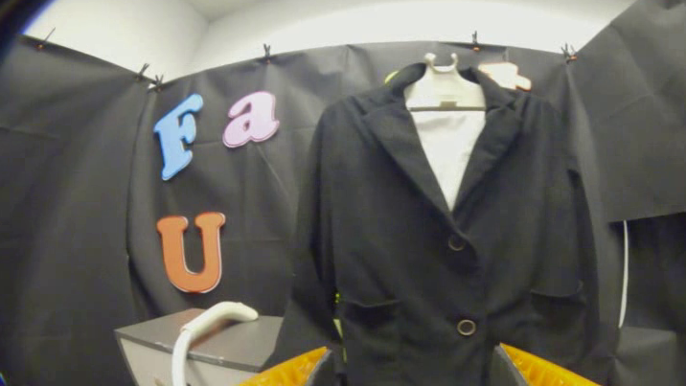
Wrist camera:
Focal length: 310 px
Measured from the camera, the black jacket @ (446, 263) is 0.34 metres away.
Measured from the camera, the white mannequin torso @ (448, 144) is 0.41 metres away.
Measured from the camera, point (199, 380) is 0.38 metres away.
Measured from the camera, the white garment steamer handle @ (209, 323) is 0.55 metres away.
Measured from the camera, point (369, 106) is 0.45 metres away.
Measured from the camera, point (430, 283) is 0.34 metres away.
